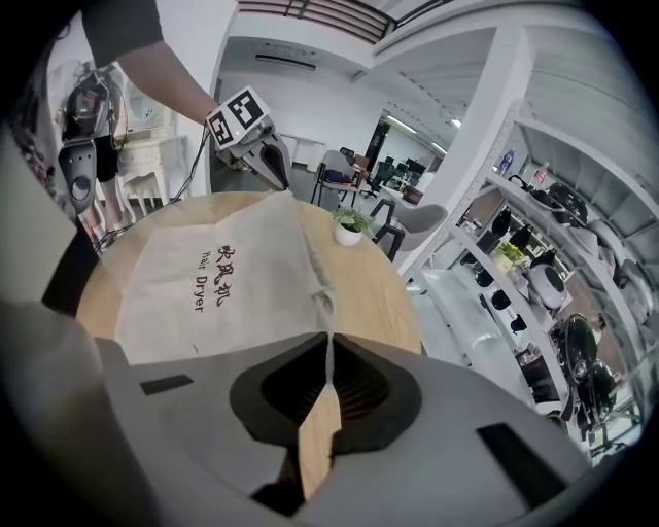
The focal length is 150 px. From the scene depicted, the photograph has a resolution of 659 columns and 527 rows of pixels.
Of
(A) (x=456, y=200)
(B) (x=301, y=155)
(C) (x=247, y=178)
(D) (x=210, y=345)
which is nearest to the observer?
(D) (x=210, y=345)

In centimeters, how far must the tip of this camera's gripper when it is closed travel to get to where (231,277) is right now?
15.9

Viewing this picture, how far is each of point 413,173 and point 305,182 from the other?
12.547 ft

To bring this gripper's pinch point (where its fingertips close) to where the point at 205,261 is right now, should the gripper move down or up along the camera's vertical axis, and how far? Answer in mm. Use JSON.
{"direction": "up", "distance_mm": 48}

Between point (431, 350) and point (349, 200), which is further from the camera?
point (349, 200)

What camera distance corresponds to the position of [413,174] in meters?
4.485

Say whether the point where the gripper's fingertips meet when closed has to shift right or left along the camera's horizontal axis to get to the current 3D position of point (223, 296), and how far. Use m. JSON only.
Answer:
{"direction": "left", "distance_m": 0.129}

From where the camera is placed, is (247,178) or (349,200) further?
(349,200)

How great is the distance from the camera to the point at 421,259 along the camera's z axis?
1115 mm

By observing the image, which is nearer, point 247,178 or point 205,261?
point 205,261

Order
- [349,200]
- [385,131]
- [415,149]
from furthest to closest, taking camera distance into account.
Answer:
[415,149], [385,131], [349,200]

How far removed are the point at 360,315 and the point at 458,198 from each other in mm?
1085

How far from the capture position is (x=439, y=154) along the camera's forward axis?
14.558ft

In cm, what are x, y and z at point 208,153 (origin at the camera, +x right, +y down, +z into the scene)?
(-118.8, -100.7, 111.2)

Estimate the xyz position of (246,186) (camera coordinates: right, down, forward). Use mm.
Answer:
(-1260, -1058, 2039)

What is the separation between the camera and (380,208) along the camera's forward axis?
115.4 centimetres

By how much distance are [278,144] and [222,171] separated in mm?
2895

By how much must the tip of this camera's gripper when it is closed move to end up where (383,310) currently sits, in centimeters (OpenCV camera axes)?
(9.1, 3.2, 13.7)

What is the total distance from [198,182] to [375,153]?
5158 millimetres

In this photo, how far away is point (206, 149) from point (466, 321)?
2573 mm

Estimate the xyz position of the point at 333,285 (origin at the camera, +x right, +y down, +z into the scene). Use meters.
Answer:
(0.002, 0.044, 0.250)

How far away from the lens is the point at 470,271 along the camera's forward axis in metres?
1.269

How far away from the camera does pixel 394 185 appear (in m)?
4.962

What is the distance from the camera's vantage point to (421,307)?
1435 mm

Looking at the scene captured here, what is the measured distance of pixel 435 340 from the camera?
1.144 m

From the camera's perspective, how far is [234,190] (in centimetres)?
184.9

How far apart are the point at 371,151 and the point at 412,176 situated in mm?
1587
